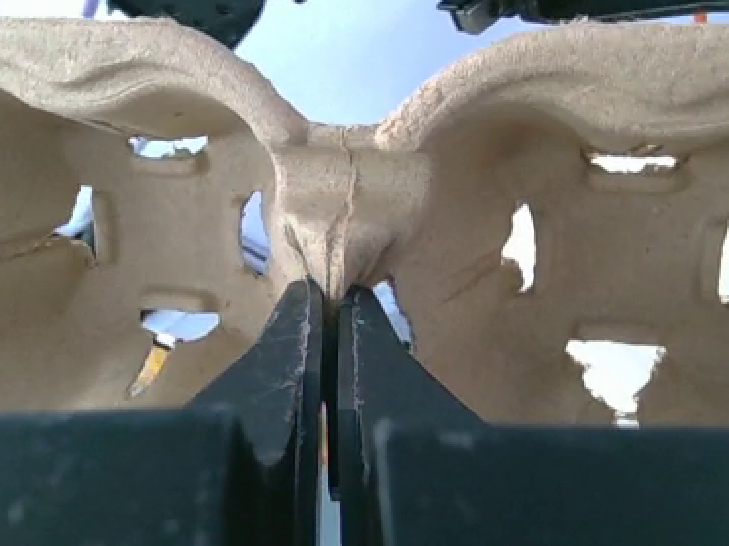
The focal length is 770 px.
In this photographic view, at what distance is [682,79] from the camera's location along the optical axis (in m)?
0.118

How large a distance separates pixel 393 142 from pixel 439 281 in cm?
3.7

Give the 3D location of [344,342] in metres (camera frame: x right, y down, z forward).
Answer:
(-0.003, 0.010, 0.109)

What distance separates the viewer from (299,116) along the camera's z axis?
5.29 inches

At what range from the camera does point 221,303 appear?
0.180 m

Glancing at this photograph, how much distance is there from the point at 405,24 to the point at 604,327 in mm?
606

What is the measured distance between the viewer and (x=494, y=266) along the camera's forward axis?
0.538ft

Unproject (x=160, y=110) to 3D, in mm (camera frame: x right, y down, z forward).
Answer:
(-40, -32, 148)

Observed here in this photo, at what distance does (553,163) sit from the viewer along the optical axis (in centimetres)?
15.1

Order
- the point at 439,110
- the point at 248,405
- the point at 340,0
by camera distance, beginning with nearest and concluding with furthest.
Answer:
the point at 248,405 → the point at 439,110 → the point at 340,0

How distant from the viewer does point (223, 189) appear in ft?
0.561

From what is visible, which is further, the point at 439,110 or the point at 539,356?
the point at 539,356

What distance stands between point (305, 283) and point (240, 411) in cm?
5.5

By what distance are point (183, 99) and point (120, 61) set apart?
1.4 cm

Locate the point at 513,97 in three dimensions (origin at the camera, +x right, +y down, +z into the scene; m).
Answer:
(0.025, -0.030, 0.128)

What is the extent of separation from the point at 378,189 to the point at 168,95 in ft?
0.145

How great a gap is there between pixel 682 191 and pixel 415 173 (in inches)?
2.21

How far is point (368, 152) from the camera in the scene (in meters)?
0.132

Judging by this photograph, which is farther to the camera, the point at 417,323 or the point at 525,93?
the point at 417,323

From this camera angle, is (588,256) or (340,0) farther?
(340,0)

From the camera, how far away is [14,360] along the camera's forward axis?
6.94 inches

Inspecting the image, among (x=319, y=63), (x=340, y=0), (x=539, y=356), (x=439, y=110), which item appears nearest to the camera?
(x=439, y=110)

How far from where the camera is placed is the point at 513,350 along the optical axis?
0.563ft
